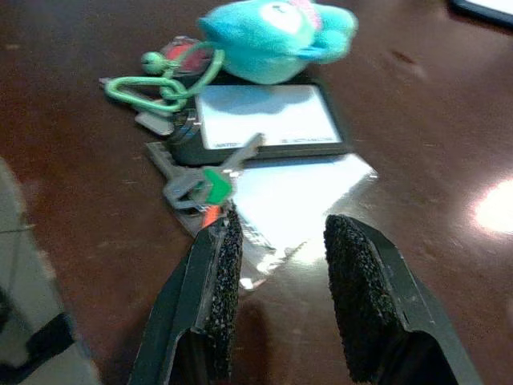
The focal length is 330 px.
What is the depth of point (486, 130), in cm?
22.9
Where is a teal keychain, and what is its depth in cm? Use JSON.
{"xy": [155, 64], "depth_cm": 19.1}
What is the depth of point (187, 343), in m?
0.066
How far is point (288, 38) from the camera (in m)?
0.178
